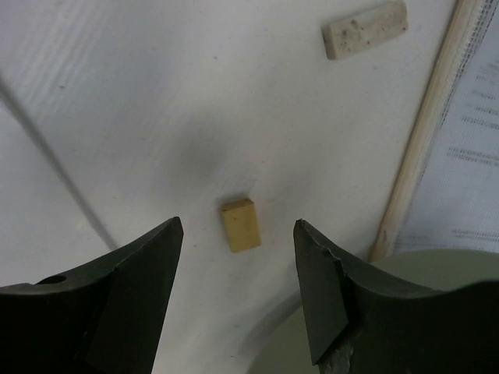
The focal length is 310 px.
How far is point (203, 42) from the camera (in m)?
0.176
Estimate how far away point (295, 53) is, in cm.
19.2
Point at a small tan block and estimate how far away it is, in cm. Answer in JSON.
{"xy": [240, 224], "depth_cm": 20.5}
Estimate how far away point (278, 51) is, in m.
0.189
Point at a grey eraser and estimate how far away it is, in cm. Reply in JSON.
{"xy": [366, 29], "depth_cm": 18.8}
